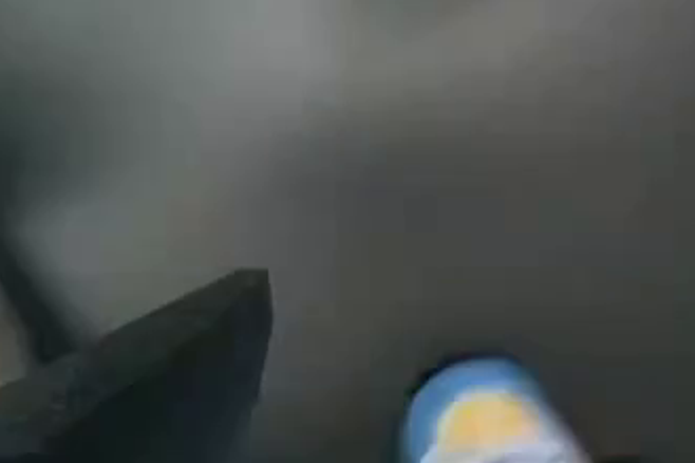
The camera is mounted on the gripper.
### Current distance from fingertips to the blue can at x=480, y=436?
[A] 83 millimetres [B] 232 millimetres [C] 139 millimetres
C

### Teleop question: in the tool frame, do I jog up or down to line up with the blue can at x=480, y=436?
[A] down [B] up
A

